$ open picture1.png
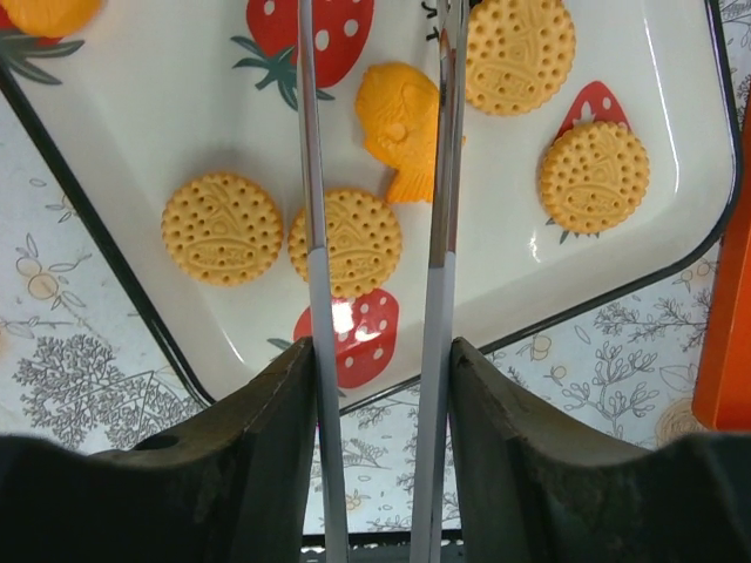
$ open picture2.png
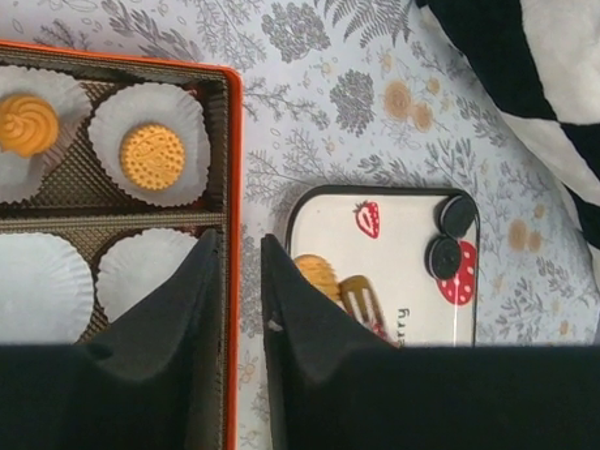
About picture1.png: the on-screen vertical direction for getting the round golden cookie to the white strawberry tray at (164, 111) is up
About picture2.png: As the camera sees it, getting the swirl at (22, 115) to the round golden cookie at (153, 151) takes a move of 7.2 centimetres to the right, 2.1 centimetres down and 5.6 centimetres forward.
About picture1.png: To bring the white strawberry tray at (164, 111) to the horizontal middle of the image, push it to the right.
